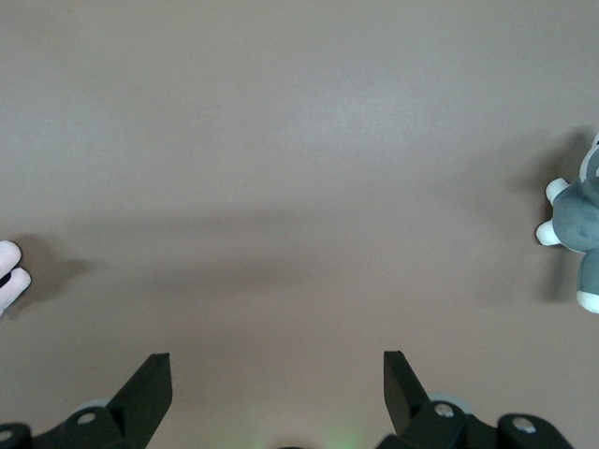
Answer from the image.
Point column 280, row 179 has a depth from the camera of 60.4cm.
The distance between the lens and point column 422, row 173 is 59.7cm.
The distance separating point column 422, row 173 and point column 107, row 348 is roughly 64.7cm.
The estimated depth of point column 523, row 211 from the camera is 60.2cm.
